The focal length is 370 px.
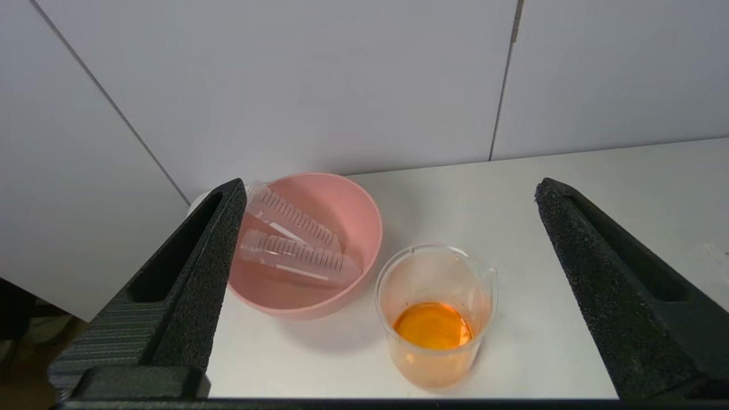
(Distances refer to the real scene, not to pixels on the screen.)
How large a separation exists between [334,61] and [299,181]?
123 mm

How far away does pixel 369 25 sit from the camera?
32.4 cm

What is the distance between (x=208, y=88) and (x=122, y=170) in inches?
6.93

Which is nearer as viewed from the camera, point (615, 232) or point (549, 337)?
point (615, 232)

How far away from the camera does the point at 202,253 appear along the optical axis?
3.43 inches

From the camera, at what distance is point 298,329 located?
1.177 ft

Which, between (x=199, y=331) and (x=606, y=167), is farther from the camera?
(x=606, y=167)

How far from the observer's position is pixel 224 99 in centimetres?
37.5

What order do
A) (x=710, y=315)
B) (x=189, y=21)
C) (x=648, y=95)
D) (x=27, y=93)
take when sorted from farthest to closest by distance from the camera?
(x=648, y=95) > (x=27, y=93) > (x=189, y=21) > (x=710, y=315)

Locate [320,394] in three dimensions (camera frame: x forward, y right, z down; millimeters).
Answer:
(319, -35, 168)

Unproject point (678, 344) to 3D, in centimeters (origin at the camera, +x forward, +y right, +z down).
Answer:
(6.3, 5.5, 2.5)

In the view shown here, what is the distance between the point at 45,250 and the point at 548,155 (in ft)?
2.47

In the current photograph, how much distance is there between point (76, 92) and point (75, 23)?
2.97 inches

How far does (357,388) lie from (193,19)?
0.35 meters

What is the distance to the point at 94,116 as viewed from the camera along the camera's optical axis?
1.240 ft

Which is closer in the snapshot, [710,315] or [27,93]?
[710,315]

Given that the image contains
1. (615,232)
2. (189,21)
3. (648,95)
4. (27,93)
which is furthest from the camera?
(648,95)

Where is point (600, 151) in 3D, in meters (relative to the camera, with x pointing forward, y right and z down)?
(0.439, 0.289, -0.061)

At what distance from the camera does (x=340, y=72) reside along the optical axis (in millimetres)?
358

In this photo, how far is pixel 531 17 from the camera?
32.4cm

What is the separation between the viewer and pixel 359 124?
1.344ft

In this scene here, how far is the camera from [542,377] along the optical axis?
30.0cm

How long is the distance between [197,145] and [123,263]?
13.41 inches
